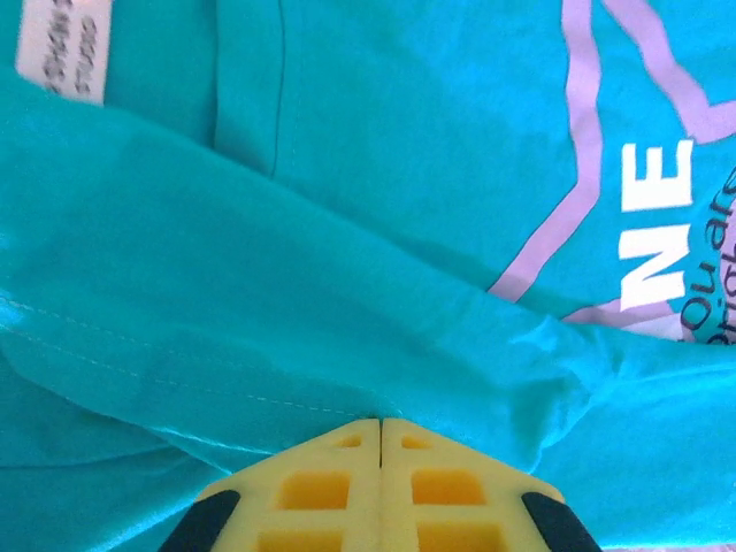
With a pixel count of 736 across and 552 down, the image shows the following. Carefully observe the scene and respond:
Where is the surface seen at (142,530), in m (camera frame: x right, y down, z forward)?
(-0.056, 0.061, 0.107)

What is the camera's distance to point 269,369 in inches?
4.19

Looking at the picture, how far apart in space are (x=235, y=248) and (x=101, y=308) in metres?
0.031

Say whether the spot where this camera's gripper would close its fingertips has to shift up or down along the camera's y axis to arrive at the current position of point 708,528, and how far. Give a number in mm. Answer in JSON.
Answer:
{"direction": "down", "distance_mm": 64}

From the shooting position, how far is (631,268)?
16.0 cm

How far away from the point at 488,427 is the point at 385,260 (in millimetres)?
57

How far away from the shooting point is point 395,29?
12.0 cm

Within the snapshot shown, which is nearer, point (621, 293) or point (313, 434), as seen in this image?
point (313, 434)

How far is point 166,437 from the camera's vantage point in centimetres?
10.2

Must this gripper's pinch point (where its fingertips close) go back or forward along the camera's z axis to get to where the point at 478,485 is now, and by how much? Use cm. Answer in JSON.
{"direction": "back", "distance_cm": 2.6}

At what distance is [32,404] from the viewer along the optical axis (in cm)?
9.9

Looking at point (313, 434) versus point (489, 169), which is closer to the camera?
point (313, 434)

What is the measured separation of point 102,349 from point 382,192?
3.06 inches

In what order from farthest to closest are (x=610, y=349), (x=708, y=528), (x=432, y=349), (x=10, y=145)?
(x=708, y=528) > (x=610, y=349) > (x=432, y=349) > (x=10, y=145)

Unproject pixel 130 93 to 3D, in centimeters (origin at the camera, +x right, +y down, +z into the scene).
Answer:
(-5.6, -4.2, 10.3)

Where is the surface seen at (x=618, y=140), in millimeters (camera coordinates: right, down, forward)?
(82, -46, 150)

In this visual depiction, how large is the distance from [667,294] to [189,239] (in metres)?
0.166

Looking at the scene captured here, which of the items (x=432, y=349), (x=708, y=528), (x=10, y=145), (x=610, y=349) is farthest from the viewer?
(x=708, y=528)

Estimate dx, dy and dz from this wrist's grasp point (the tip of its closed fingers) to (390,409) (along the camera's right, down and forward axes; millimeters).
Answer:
(3, -2, 18)

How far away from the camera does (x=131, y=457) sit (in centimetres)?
10.7

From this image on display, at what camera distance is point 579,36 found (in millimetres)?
139

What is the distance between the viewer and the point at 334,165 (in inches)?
4.72

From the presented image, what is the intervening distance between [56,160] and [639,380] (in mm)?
182

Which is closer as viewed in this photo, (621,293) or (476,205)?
(476,205)

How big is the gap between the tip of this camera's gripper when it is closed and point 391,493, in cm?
3.0

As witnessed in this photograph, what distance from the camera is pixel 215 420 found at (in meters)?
0.102

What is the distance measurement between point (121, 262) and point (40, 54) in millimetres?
48
